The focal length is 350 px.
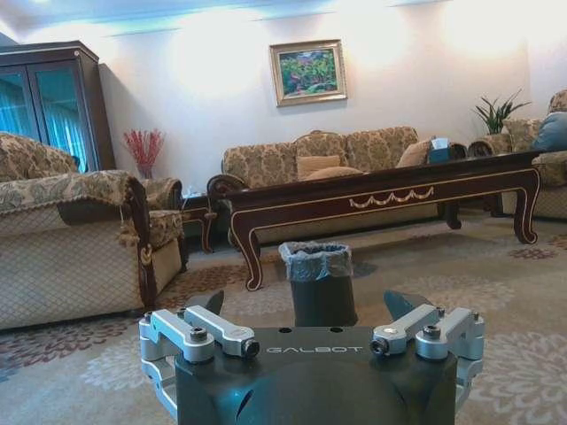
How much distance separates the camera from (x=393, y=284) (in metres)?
1.57

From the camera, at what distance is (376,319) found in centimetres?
122.0

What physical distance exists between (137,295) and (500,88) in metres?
4.44

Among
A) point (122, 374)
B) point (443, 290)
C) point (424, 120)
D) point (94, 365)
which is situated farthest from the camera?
point (424, 120)

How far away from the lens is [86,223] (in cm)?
148.7

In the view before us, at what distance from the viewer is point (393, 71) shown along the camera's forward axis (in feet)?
12.86

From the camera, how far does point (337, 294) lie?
1157 millimetres

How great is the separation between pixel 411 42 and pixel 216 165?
2591mm

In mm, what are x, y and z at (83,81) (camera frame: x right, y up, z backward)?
(-1898, 1276, -3255)

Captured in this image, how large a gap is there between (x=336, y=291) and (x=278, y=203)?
71.0cm

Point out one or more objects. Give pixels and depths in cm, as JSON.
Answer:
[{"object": "trash bin", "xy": [319, 283], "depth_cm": 113.5}, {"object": "worktop", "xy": [381, 197], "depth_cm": 181.0}]

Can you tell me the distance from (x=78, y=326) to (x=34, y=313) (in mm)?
183

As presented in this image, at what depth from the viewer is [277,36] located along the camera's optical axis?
3785 mm

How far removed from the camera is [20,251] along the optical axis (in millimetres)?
1498

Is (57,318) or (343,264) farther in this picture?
(57,318)

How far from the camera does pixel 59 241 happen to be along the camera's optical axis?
4.948 feet

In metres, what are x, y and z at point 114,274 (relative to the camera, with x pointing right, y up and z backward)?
(-0.757, -0.252, -1.540)
